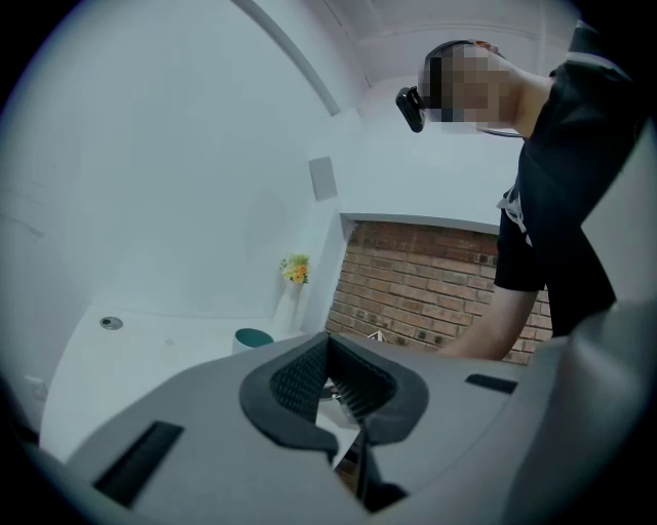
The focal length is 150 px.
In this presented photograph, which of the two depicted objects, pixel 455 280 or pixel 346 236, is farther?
pixel 346 236

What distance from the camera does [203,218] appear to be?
435 millimetres

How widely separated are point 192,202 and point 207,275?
259mm

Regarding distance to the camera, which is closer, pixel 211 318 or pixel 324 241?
pixel 211 318

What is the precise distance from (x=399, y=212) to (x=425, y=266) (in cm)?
28.2

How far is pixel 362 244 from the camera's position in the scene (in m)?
0.864

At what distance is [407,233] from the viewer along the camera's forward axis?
752 millimetres

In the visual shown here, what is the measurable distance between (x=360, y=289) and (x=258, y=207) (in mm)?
634

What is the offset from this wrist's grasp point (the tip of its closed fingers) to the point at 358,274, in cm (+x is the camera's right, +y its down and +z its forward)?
(16.2, 1.5, 72.4)

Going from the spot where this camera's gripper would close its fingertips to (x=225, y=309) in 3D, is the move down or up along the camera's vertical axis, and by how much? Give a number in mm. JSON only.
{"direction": "down", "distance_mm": 141}

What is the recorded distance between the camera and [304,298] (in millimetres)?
726

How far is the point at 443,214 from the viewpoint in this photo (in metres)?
0.552

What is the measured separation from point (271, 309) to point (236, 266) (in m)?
0.289

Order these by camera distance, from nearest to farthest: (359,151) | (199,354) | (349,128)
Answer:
(199,354)
(349,128)
(359,151)

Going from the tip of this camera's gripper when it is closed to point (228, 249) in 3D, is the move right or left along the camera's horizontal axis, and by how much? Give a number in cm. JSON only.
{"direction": "left", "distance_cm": 38.6}

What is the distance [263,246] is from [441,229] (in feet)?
2.821

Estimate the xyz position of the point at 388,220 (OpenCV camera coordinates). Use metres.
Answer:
(0.311, -0.210, 0.747)

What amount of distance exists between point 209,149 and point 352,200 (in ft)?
2.222

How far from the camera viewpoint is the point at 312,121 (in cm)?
70.3

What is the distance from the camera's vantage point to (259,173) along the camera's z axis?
1.839 ft

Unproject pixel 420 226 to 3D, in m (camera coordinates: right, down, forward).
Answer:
(0.480, -0.186, 0.724)

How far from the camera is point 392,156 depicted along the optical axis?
0.735 m

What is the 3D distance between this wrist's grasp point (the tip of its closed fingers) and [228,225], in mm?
583

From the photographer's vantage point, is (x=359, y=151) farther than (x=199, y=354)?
Yes

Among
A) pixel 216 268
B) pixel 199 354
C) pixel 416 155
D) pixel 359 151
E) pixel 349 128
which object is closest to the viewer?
pixel 199 354

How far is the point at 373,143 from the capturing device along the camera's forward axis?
32.41 inches

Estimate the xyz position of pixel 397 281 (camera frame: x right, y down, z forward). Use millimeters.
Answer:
(345, 97, 721)
